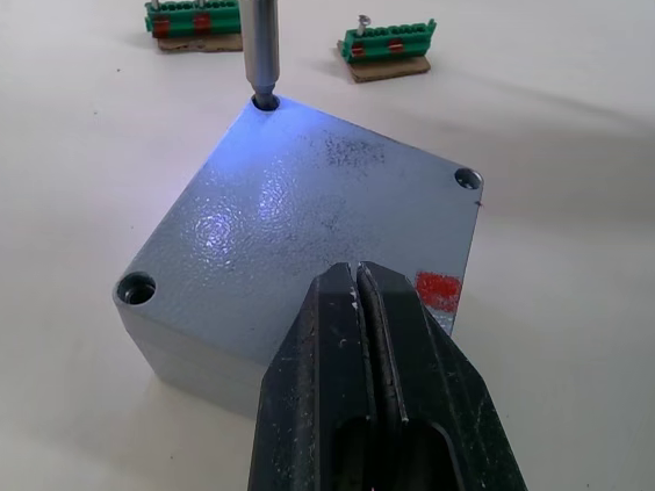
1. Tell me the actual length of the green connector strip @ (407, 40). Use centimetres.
4.3 cm.
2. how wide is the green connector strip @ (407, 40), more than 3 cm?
No.
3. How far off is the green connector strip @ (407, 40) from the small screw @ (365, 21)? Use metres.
Close to 0.024 m.
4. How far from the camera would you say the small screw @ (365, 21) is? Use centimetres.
Approximately 20.2 cm.
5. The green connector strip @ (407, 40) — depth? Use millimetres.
Roughly 213 mm from the viewpoint.
